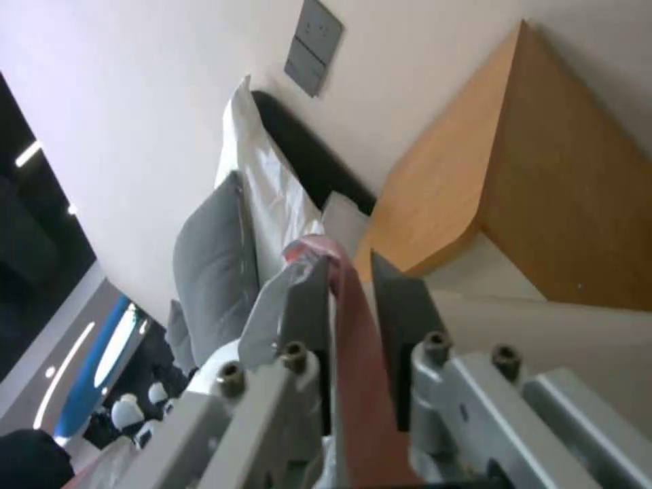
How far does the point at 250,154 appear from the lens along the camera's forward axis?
0.844 metres

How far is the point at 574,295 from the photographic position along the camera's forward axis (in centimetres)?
39.9

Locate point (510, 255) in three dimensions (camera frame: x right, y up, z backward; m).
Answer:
(0.205, -0.006, -0.366)

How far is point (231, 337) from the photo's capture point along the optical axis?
2.504 feet

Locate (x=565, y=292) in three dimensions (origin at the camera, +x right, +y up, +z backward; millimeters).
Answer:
(287, -40, -392)

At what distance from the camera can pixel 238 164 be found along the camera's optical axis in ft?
2.746

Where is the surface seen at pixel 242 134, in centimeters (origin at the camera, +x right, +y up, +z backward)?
(-21.1, 21.5, -83.0)

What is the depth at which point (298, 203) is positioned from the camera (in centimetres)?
83.5

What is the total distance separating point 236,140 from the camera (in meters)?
0.826

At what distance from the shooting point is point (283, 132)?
2.893ft

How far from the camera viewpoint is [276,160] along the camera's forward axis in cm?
83.2

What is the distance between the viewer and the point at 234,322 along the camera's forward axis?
76.9 centimetres
